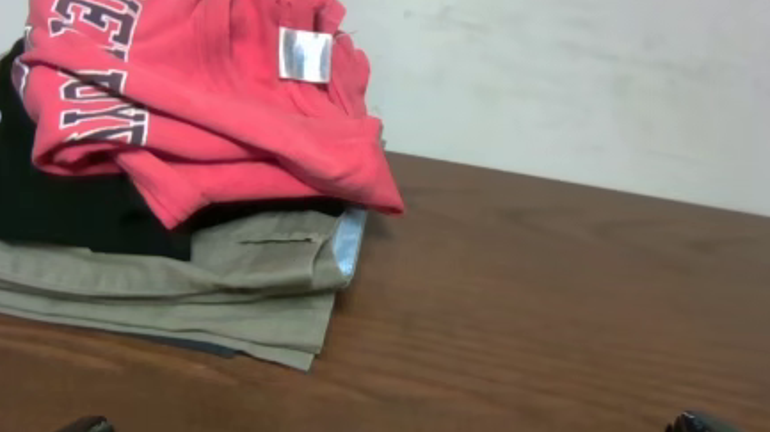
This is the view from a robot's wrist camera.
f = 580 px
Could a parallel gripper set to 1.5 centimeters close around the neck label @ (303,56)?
No
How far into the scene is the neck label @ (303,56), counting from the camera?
15 inches.
